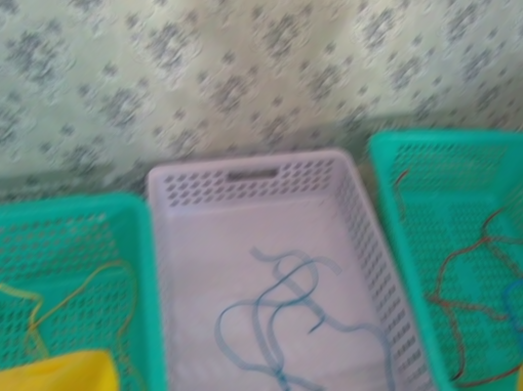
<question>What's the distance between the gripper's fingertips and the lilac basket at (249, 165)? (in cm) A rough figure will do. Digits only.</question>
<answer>44</answer>
